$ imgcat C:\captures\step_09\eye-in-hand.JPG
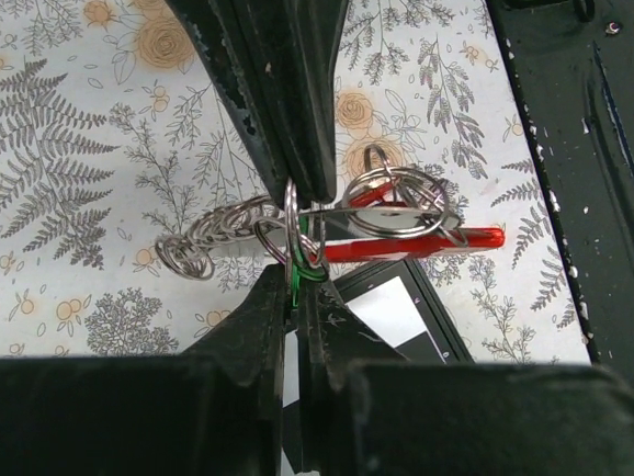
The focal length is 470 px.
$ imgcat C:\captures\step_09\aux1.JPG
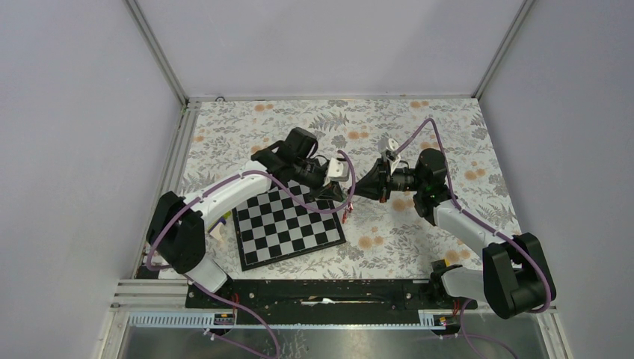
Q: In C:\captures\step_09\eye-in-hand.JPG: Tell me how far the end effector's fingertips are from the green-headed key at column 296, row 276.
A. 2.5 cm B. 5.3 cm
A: A
